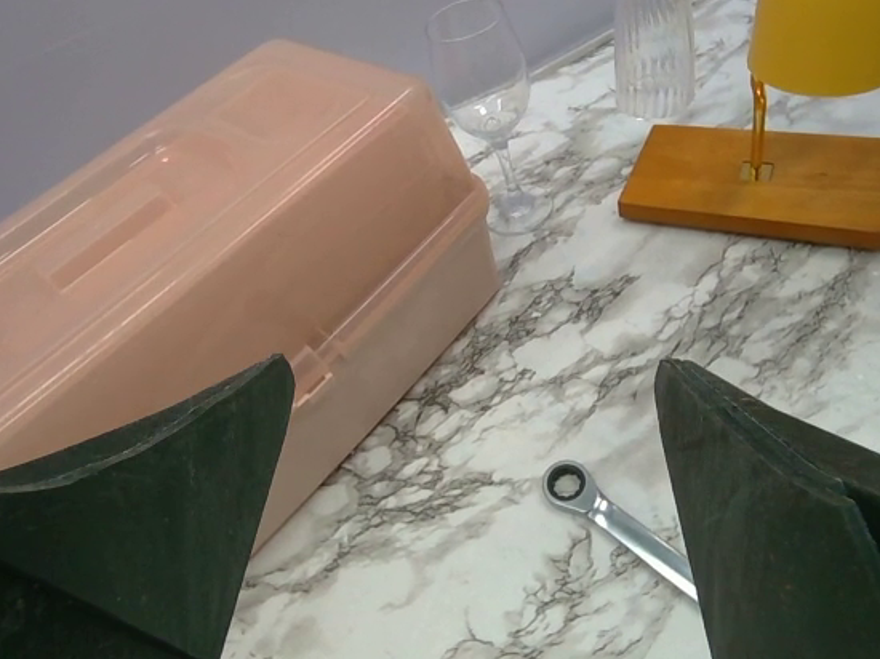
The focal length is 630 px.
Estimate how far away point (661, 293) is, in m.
0.51
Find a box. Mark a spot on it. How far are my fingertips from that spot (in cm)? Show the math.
Where the fingertips would meet: at (476, 378), depth ≈ 14.9 cm
Box: at (295, 211), depth ≈ 36.3 cm
Ahead = object depth - fingertip depth = 36.3 - 14.9 = 21.4 cm
Right of the fingertips ≈ -11.4 cm
Down from the fingertips ≈ -6.9 cm
Straight-line distance = √(ahead² + right² + down²) = √(21.4² + (-11.4)² + (-6.9)²) = 25.2 cm
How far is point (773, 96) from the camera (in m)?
0.63
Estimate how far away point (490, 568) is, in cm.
40.4
